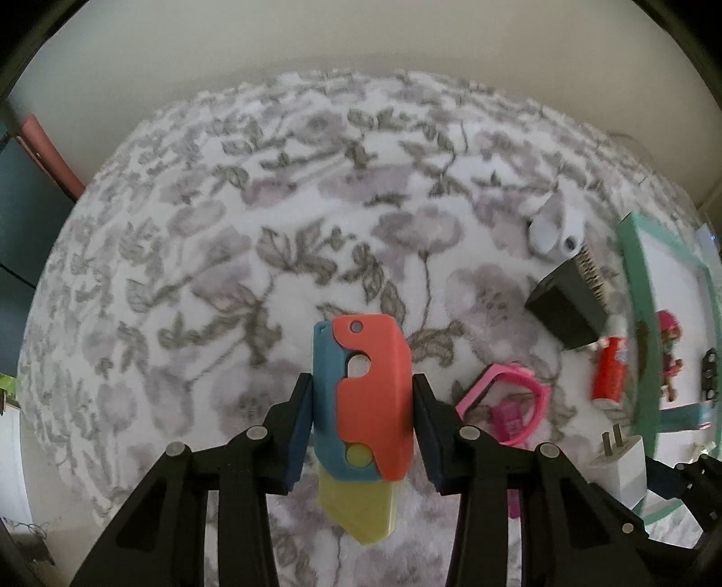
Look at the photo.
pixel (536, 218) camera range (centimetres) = 18.3
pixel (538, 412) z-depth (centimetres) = 12.9
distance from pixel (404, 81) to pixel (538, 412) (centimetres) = 41.9
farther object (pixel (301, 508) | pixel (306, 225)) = pixel (306, 225)
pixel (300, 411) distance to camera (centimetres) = 9.0
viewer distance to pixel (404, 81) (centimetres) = 29.1
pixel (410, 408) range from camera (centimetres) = 10.3
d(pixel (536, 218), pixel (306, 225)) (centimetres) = 18.7
